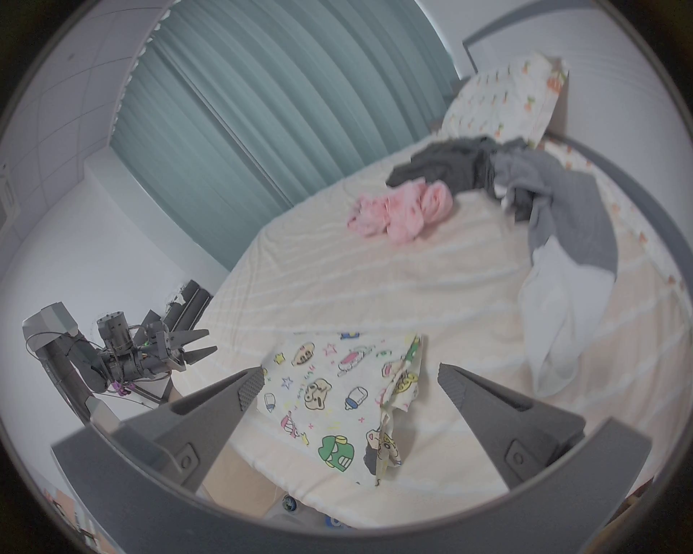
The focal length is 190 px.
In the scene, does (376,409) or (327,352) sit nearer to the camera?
(376,409)

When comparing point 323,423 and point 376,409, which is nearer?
point 376,409

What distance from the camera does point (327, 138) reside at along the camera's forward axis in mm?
1219

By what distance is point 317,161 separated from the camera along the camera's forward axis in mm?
1357

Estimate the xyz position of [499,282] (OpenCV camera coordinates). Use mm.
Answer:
(236, 8, 239)

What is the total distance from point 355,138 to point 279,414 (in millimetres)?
1591

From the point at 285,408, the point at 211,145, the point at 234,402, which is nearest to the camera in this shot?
the point at 234,402

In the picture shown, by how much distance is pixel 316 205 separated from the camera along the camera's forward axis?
3.680ft

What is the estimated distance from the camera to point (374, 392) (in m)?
0.211

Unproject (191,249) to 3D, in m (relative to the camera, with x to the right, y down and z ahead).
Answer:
(-2.145, -0.393, 2.113)

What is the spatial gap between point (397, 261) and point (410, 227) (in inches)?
3.17

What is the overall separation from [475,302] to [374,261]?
9.84 inches

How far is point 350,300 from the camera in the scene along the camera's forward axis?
0.406 metres

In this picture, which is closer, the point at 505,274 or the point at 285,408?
the point at 505,274

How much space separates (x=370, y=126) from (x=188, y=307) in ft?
9.229

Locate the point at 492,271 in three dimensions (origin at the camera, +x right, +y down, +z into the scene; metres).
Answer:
(0.241, -0.009, 0.258)

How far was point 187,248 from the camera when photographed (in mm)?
2073

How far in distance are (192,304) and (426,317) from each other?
2.778 metres

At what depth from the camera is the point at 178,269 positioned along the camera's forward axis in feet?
6.453

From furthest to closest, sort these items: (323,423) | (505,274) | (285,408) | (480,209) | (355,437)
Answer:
1. (480,209)
2. (285,408)
3. (505,274)
4. (323,423)
5. (355,437)

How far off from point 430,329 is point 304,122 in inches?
62.07

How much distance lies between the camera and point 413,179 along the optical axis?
1.472 ft

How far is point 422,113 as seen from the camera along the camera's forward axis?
3.399 feet
